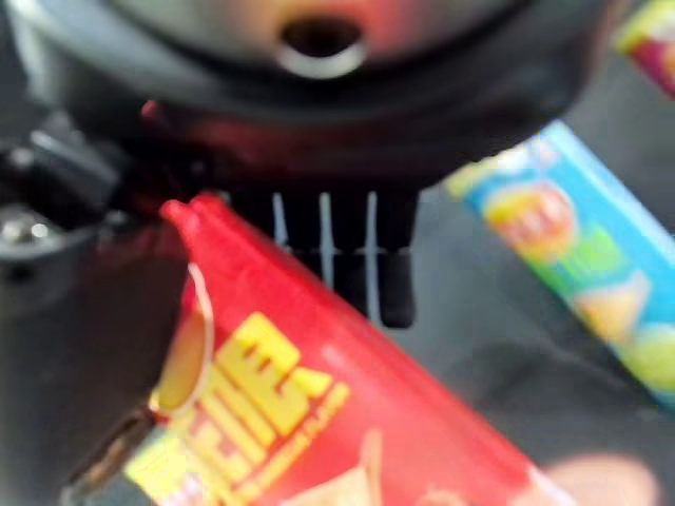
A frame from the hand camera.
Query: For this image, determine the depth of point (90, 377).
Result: About 6.3 cm.
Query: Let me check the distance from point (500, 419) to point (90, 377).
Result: 32.0 cm or so.
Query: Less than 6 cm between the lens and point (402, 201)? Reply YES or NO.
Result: NO
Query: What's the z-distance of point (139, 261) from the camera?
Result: Depth: 6.5 cm.
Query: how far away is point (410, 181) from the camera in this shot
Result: Somewhere near 6.5 cm.
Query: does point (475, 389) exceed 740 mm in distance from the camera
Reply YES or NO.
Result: NO
